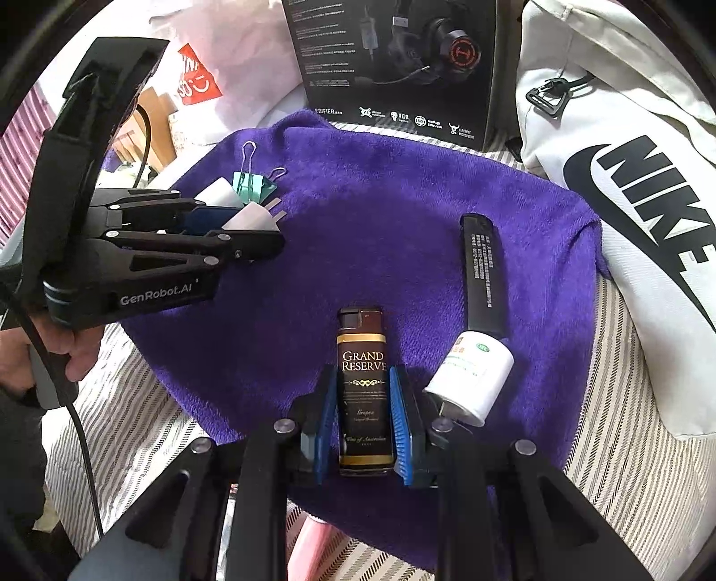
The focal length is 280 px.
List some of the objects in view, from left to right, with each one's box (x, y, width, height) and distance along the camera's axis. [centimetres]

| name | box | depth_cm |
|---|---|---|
| purple towel | [124, 111, 477, 457] | 17.8 |
| green binder clip | [232, 141, 55, 64] | 19.7 |
| white plastic bottle | [424, 331, 90, 96] | 9.6 |

